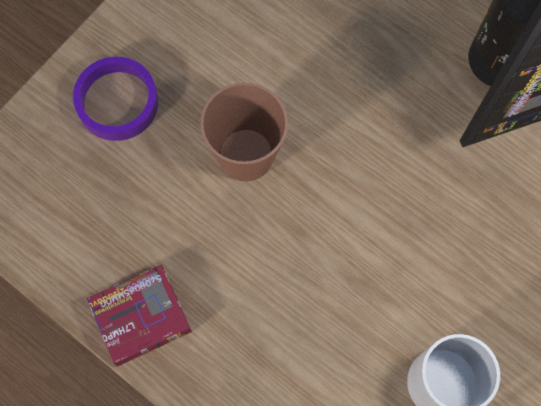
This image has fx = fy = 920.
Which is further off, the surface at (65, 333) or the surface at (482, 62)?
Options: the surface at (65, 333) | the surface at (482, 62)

the surface at (65, 333)

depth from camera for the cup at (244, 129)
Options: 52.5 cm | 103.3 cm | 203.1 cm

103.3 cm

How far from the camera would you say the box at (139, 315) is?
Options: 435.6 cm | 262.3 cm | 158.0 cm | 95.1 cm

95.1 cm

